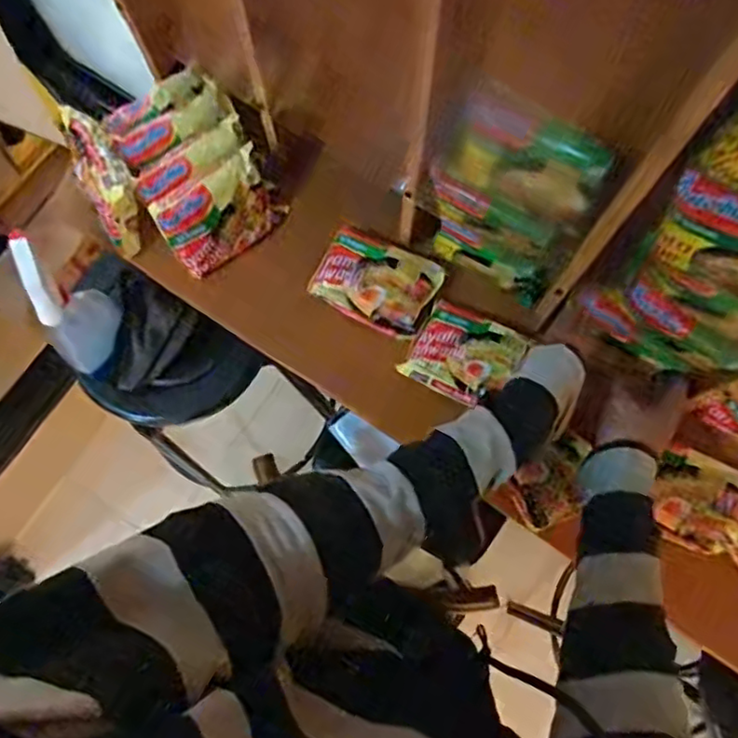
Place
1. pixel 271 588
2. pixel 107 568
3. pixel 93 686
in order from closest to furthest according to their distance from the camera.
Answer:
pixel 93 686
pixel 107 568
pixel 271 588

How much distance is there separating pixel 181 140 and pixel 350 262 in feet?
0.71

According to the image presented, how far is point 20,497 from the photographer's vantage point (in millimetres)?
1456

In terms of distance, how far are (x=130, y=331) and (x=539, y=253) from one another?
1.604ft

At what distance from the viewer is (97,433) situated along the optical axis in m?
1.53

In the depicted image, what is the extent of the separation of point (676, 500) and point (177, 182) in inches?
23.59

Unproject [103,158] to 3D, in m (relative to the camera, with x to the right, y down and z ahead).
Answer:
(-0.264, -0.209, 0.632)

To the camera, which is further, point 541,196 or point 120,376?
point 120,376

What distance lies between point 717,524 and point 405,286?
0.39m

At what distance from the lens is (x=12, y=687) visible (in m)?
0.26

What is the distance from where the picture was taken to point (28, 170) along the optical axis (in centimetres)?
113.0

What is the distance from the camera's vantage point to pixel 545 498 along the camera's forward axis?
594 mm

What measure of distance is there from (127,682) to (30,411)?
116.4 cm

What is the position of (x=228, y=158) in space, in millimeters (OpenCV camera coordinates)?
(-146, -218, 659)

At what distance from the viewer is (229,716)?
0.32 metres

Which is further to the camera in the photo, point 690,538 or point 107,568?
point 690,538

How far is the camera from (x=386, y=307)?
662 millimetres

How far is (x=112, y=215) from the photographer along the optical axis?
63.9 cm

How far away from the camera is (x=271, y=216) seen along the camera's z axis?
69.6cm

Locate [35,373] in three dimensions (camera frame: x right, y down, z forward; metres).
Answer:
(-0.689, 0.010, 1.299)

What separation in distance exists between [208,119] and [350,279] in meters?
0.22

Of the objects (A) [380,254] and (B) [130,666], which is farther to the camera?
(A) [380,254]

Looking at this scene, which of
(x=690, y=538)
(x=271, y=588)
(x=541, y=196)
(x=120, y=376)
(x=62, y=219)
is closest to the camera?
(x=271, y=588)
